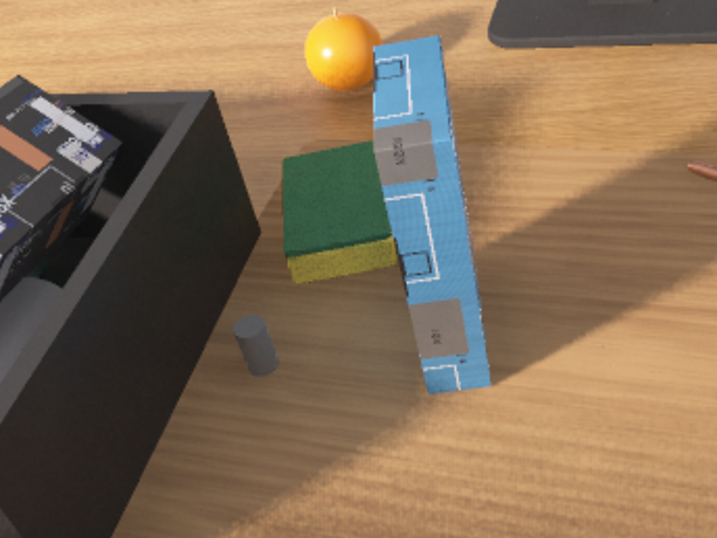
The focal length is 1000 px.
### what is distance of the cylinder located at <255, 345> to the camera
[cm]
about 59.5 centimeters

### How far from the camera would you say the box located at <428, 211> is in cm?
about 48.6 centimeters

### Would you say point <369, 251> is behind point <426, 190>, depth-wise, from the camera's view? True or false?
true

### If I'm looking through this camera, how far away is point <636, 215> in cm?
about 65.6 centimeters

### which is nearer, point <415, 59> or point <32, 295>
point <415, 59>

